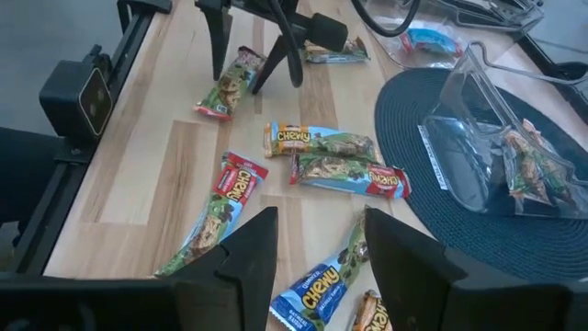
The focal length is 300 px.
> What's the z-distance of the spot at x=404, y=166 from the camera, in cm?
34 centimeters
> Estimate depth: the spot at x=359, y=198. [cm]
30 centimeters
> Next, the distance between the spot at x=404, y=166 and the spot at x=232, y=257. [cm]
31 centimeters
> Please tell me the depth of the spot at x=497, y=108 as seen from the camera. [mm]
271 millimeters
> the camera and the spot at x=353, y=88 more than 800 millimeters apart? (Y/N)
N
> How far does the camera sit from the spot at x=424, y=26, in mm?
479 millimeters
